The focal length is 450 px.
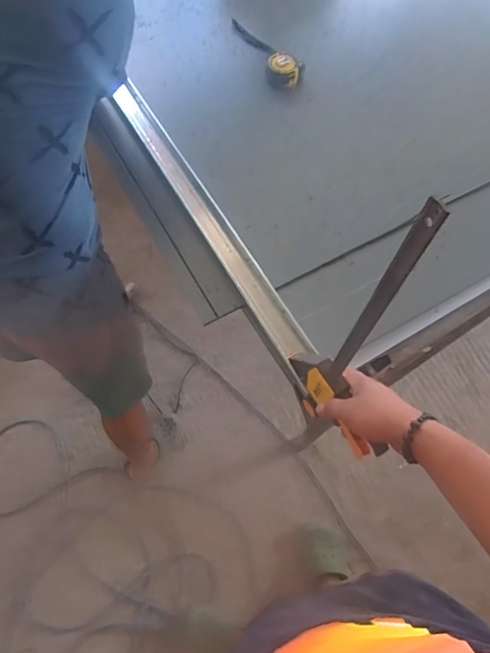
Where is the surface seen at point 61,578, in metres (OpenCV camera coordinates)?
(-0.544, 0.747, 1.329)

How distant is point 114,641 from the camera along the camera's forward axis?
1257mm

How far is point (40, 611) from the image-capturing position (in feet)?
4.227

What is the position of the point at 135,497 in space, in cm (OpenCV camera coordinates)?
(-35.1, 54.9, 144.1)

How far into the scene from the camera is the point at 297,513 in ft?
4.575

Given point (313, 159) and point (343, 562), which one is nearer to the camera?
point (313, 159)

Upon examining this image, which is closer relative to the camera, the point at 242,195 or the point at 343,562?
the point at 242,195

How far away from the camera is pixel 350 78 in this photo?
91.8 cm

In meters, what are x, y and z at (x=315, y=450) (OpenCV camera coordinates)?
(0.230, 0.406, 1.466)

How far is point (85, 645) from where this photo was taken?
4.109 ft

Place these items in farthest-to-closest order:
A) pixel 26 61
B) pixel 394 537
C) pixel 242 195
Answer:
pixel 394 537
pixel 242 195
pixel 26 61

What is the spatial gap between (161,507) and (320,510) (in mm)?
503

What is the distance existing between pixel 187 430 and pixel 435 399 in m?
0.872

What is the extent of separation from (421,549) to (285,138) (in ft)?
3.932

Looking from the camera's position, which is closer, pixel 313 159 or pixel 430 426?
pixel 430 426

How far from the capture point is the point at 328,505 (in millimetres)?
1416

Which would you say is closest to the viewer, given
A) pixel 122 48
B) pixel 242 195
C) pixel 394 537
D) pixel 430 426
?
pixel 430 426

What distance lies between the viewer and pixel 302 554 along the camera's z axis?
1.312 meters

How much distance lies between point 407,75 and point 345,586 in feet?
3.122

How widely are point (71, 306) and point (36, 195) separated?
0.209 m

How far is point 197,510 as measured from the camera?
143.5cm

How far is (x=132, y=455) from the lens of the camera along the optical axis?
4.049 feet

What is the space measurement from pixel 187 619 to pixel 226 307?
1073 mm
